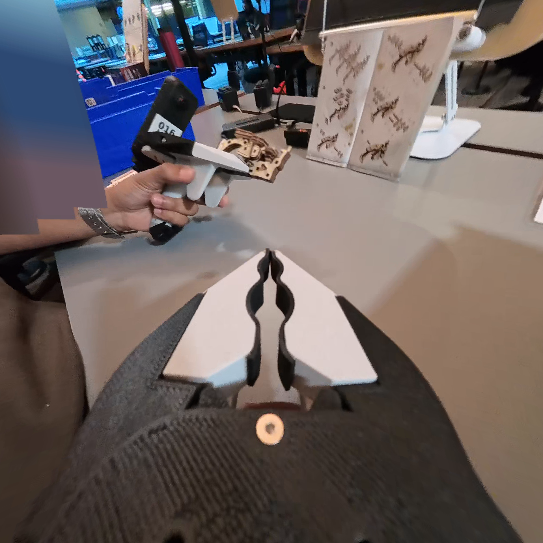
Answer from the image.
lens-to-spot at pixel (412, 154) distance: 37.0 cm
depth order the upright instruction board seen at (379, 97) vs the model seen at (258, 155) - farther: the upright instruction board
the spot at pixel (137, 86) or the table seen at (367, 235) nearer camera: the table seen at (367, 235)
the spot at pixel (111, 141) to the spot at pixel (413, 469) depth separation: 45.3 cm
the spot at pixel (457, 163) z-depth: 33.8 cm
distance camera to the spot at pixel (273, 215): 32.7 cm
the spot at pixel (371, 221) distance from lens: 28.5 cm
point-to-point distance the upright instruction board seen at (379, 97)–the table seen at (367, 235): 20.7 cm
